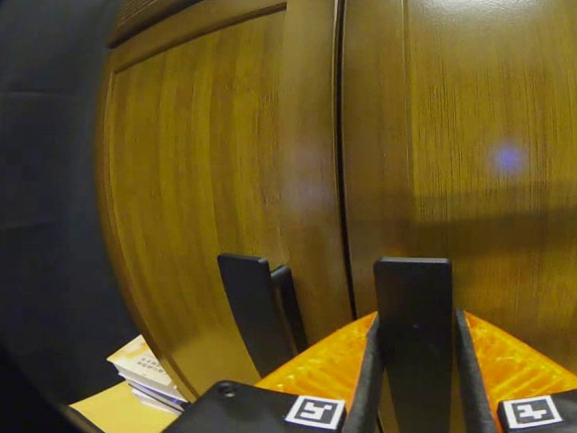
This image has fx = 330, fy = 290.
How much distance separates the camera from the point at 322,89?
151 millimeters, roughly.
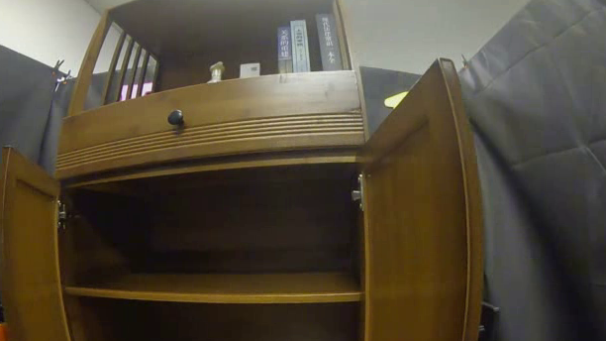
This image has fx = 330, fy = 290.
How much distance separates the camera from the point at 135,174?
456 millimeters, roughly.
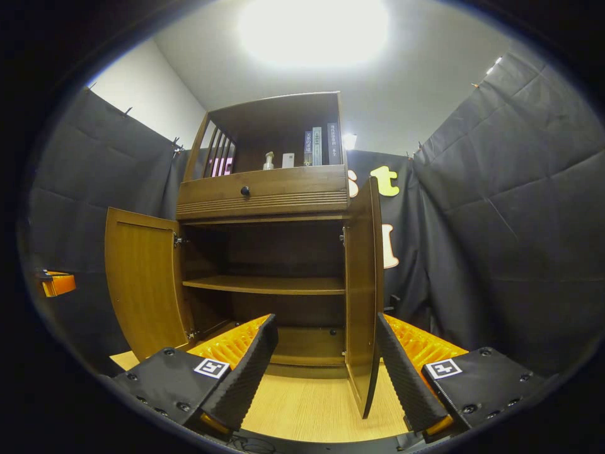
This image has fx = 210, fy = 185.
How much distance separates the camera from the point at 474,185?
611 millimeters, roughly.
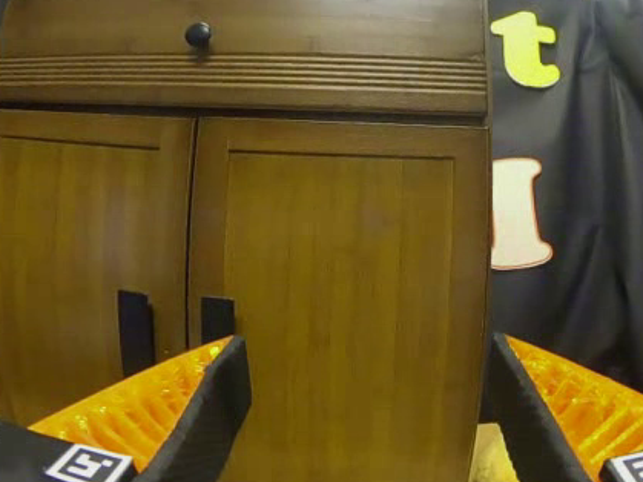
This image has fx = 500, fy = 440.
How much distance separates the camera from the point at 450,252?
429 millimeters, roughly.
